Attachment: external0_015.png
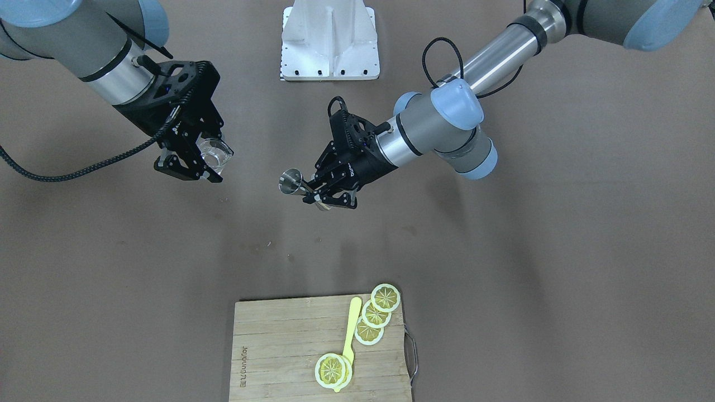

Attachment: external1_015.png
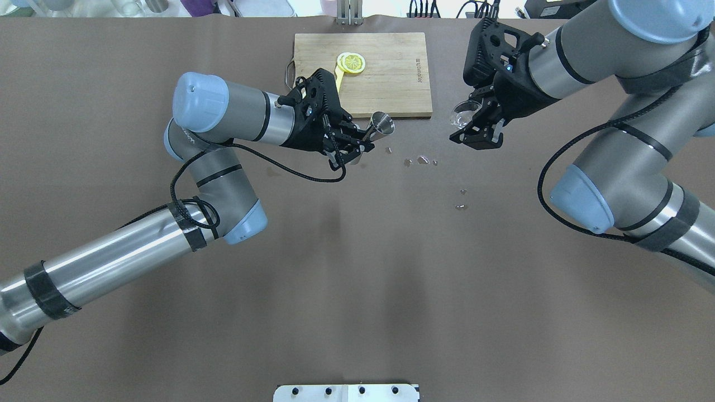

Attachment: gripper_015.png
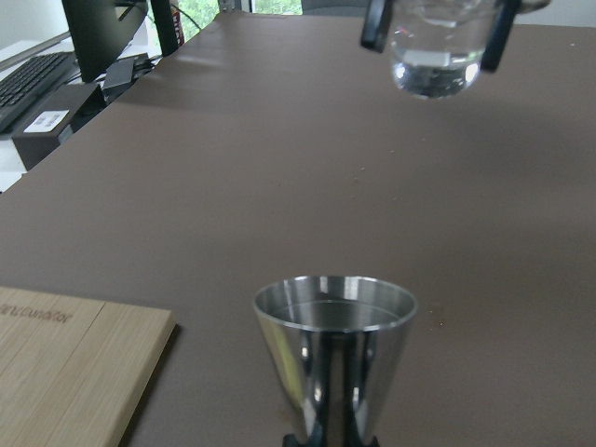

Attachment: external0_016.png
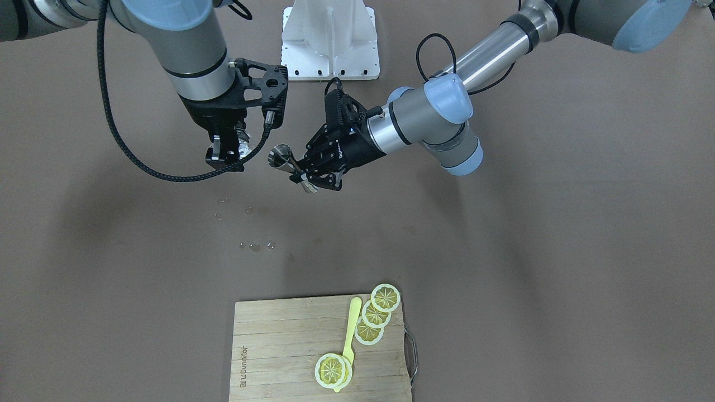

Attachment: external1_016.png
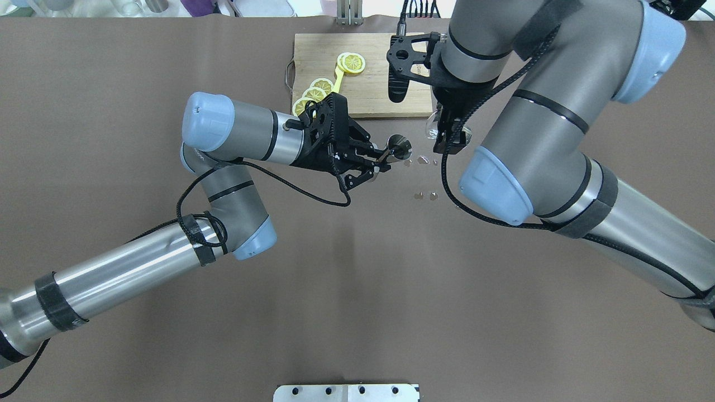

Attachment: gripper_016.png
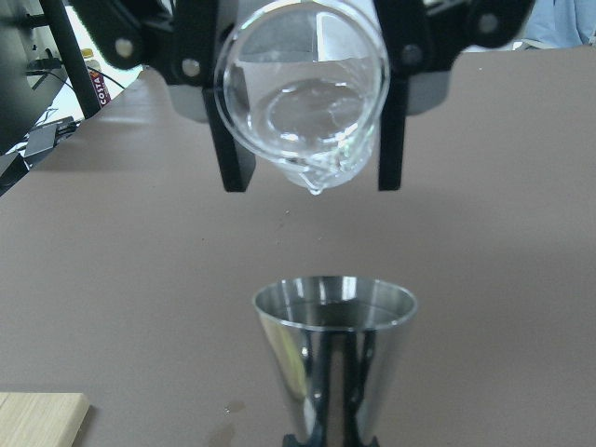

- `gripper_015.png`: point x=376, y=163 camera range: 23.0 inches
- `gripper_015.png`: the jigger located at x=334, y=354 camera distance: 4.3 inches
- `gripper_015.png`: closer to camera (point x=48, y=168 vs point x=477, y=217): point x=477, y=217
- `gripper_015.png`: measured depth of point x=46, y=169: 23.2 inches
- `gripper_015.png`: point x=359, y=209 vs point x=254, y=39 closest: point x=359, y=209
